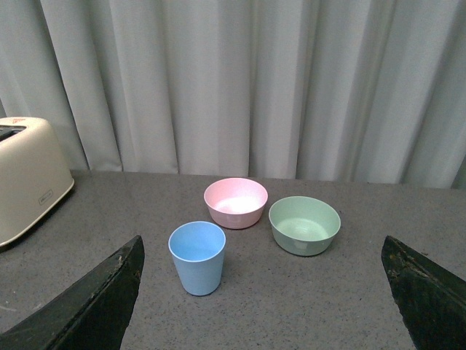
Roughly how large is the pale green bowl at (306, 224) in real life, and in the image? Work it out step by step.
Real size ≈ 11.6 cm
Edges: (271, 226), (340, 226)
Size in the image = 340 - 271 = 69 px
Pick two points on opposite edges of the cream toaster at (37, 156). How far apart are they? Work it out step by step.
Real size ≈ 20.1 cm
Edges: (37, 118), (37, 221)
Size in the image = 221 - 118 = 103 px
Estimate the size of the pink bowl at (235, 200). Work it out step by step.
Real size ≈ 11.5 cm
Edges: (206, 203), (265, 203)
Size in the image = 265 - 206 = 59 px
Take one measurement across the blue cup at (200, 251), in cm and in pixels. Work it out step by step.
Real size ≈ 10.1 cm
Edges: (190, 222), (213, 290)
Size in the image = √((213 - 190)² + (290 - 222)²) = 72 px
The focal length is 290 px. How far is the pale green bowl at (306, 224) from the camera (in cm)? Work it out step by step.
Distance = focal length × real size / size in the image = 290 × 11.6 / 69 = 48.8 cm
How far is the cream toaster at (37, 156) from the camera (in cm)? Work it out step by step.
Distance = focal length × real size / size in the image = 290 × 20.1 / 103 = 56.6 cm
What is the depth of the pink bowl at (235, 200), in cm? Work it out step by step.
Distance = focal length × real size / size in the image = 290 × 11.5 / 59 = 56.5 cm
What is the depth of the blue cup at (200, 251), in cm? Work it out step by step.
Distance = focal length × real size / size in the image = 290 × 10.1 / 72 = 40.7 cm
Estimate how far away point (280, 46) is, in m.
0.55
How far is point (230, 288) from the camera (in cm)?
42.5
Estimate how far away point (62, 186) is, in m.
0.60
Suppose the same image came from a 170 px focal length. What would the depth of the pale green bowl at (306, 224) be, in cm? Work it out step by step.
Distance = focal length × real size / size in the image = 170 × 11.6 / 69 = 28.6 cm
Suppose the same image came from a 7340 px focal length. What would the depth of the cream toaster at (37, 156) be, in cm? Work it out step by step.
Distance = focal length × real size / size in the image = 7340 × 20.1 / 103 = 1432.4 cm
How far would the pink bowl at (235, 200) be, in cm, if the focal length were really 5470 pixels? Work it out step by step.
Distance = focal length × real size / size in the image = 5470 × 11.5 / 59 = 1066.2 cm
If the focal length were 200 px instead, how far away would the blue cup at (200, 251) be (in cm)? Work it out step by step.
Distance = focal length × real size / size in the image = 200 × 10.1 / 72 = 28.1 cm
